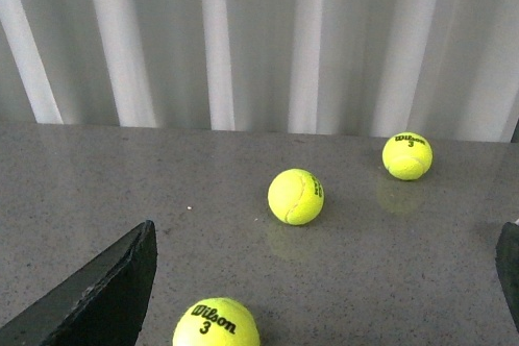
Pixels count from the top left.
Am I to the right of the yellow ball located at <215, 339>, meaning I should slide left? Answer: Yes.
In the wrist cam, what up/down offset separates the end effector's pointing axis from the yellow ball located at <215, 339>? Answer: Down: 20.7 cm.
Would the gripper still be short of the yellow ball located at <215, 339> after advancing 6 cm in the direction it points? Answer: Yes.
